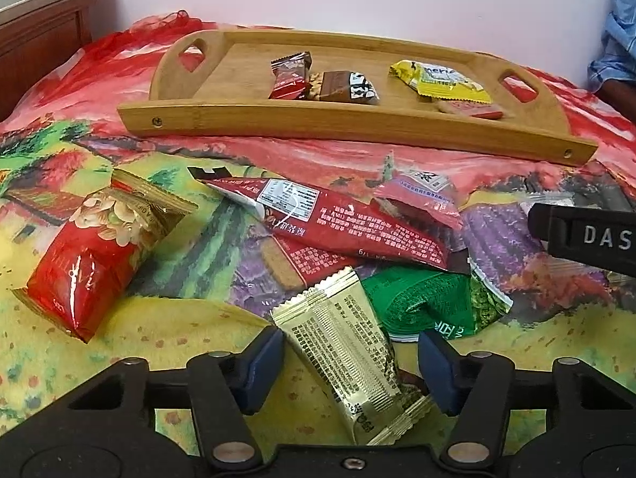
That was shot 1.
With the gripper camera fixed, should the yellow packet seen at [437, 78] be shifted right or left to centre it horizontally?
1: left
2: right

1

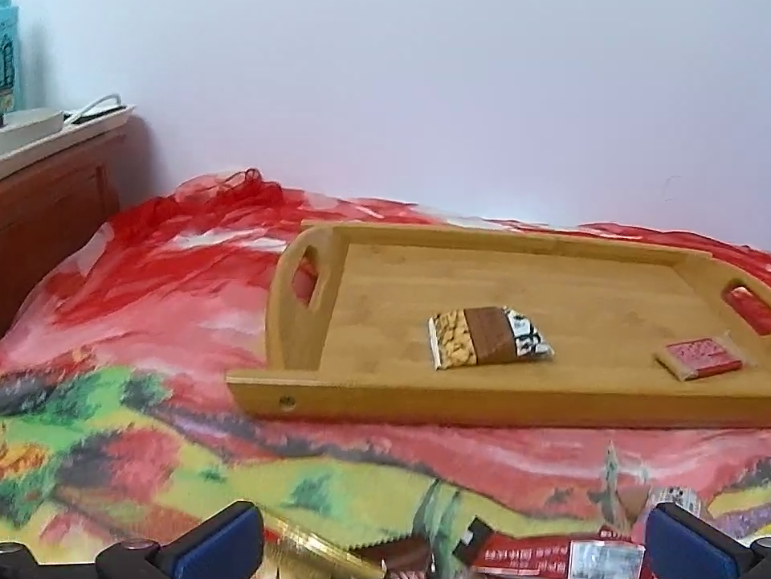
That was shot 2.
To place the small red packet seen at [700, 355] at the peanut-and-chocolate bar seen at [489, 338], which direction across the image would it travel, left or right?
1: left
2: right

1

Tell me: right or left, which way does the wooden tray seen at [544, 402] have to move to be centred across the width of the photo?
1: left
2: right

1

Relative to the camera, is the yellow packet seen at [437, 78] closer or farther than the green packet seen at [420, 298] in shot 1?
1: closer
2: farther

2

